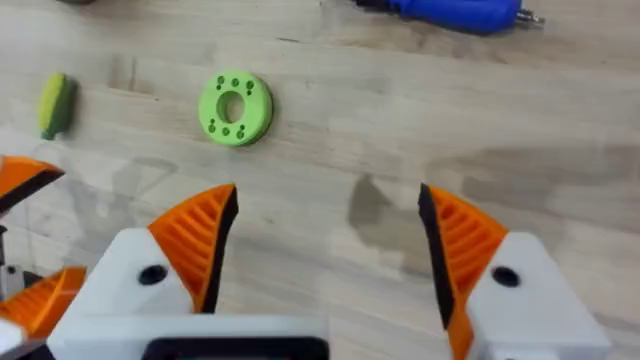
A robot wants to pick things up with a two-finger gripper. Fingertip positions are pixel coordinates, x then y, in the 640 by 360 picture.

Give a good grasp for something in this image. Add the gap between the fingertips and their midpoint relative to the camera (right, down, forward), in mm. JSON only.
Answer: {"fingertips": [[239, 108], [251, 66]], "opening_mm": 52, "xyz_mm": [-94, -104, 436]}

